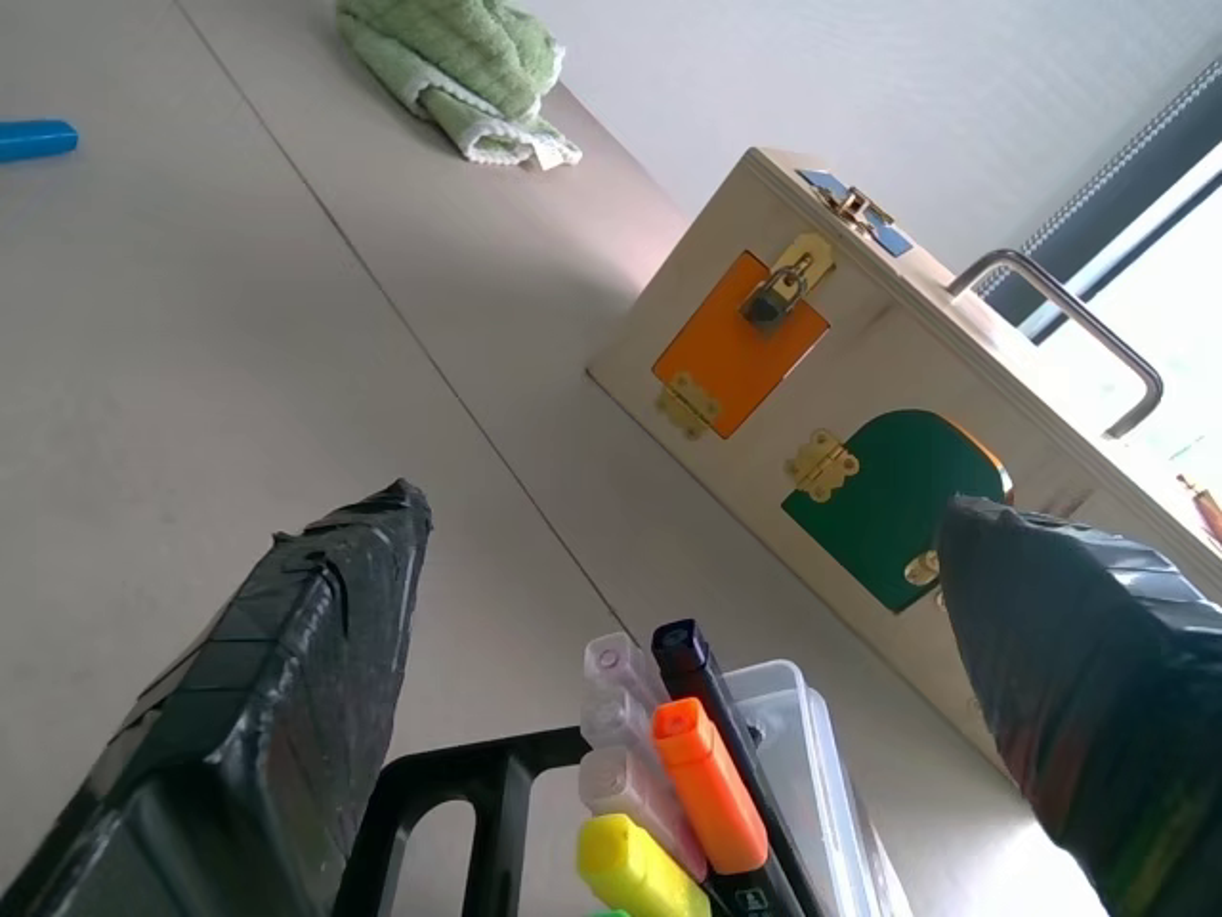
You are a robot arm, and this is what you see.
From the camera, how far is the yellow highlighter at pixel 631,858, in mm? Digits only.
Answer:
96
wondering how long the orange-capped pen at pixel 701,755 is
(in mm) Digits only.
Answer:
27
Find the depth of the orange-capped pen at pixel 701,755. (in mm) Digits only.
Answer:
104
